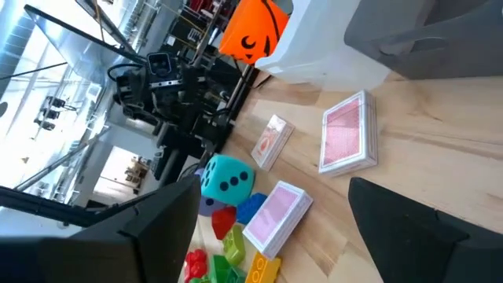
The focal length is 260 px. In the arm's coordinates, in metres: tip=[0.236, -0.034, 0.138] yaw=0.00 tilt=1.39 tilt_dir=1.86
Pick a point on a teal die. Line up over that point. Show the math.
Teal die: pixel (228, 179)
Spot straight below the gripper: (473, 272)
Error right in the picture ~ -0.251 m
Error up in the picture ~ 0.240 m
Picture right, in the arm's axes = (cos(yaw), sin(yaw)) = (cos(0.00), sin(0.00)) = (1.000, 0.000)
Picture up, in the arm's axes = (-sin(yaw), cos(yaw)) = (0.000, 1.000)
Move = error right * picture right + error up * picture up = -0.251 * (1.000, 0.000) + 0.240 * (0.000, 1.000) = (-0.251, 0.240) m
Target = tip + move = (0.236, -0.034) + (-0.251, 0.240) = (-0.015, 0.206) m
Length of the move = sqrt((-0.251)**2 + 0.240**2) = 0.347 m
Already lined up (within 0.02 m)? 0.347 >= 0.02, so no
